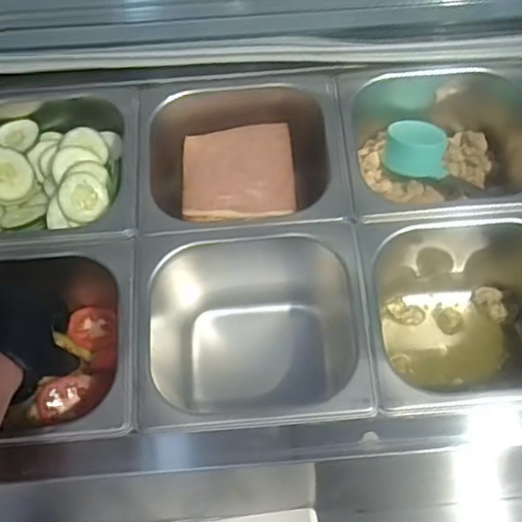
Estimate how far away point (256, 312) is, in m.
0.46
